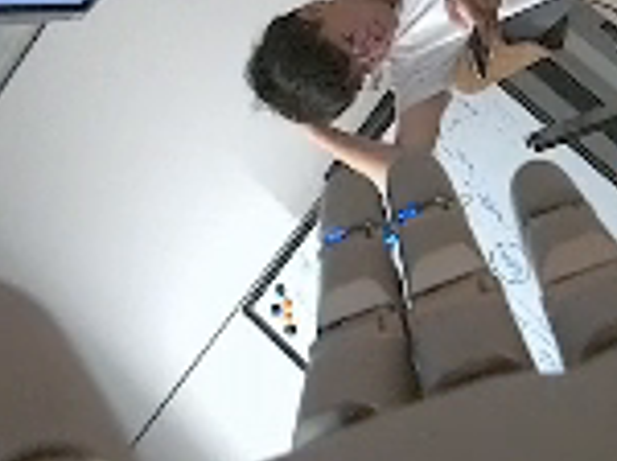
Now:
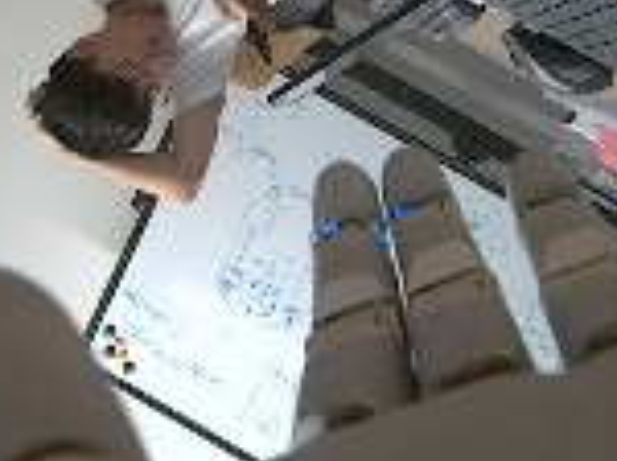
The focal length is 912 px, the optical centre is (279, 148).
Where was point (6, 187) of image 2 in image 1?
[209, 132]
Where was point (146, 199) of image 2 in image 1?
[340, 171]
